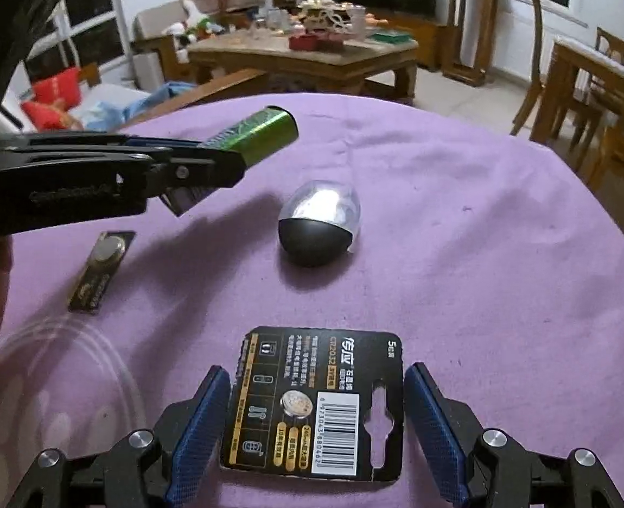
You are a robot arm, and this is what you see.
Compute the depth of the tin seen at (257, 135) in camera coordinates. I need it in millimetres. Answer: I'd say 159mm.
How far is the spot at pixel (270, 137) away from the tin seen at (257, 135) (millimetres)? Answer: 7mm or so.
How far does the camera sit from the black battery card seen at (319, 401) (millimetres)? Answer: About 104mm from the camera.
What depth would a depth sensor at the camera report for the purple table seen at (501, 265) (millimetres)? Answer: Somewhere near 141mm.
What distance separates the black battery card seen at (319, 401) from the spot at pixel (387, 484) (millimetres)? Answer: It comes to 36mm.
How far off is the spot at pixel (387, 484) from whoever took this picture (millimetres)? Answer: Maybe 87mm.
